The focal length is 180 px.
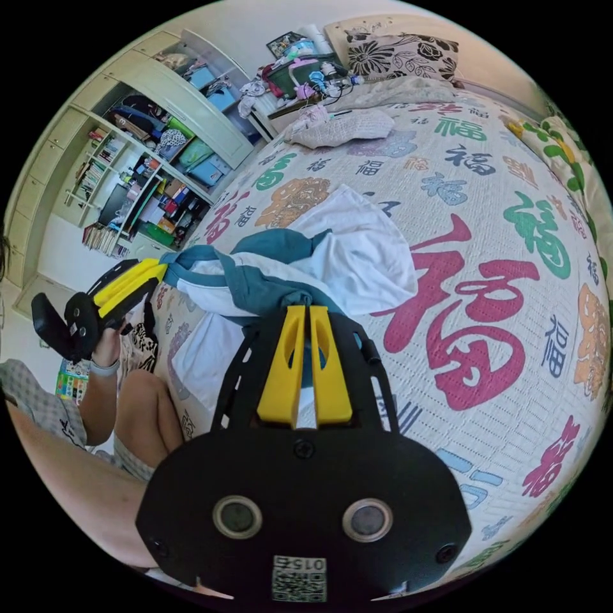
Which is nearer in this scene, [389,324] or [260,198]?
[389,324]

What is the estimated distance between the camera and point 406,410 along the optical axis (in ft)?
0.533

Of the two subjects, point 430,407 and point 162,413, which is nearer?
point 430,407

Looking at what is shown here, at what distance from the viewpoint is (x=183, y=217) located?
6.529ft

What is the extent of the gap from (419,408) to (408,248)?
7.83 inches

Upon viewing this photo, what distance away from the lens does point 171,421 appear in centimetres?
34.4

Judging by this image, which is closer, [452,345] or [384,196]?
[452,345]

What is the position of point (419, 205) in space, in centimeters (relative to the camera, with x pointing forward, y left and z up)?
(22.2, -17.9, 16.5)

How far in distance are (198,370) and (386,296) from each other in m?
0.391

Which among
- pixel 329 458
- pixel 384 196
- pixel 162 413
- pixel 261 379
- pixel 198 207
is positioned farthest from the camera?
pixel 198 207

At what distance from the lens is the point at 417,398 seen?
160 mm

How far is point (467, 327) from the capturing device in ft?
0.502

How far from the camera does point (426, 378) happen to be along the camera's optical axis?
16.2 cm

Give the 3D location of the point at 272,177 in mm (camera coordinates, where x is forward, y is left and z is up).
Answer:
(472, 104, 420)

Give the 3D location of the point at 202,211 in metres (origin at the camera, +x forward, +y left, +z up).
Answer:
(1.810, 1.263, 1.227)

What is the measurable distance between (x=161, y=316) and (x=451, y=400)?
0.842 m

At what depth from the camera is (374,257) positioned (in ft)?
0.732

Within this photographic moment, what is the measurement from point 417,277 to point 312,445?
221mm

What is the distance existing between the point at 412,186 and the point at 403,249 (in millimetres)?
146

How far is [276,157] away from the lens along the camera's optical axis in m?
0.533

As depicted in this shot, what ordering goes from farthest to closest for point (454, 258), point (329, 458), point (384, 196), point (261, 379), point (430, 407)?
point (384, 196), point (454, 258), point (430, 407), point (261, 379), point (329, 458)

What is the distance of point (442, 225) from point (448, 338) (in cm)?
16.2

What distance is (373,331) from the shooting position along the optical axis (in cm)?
20.7
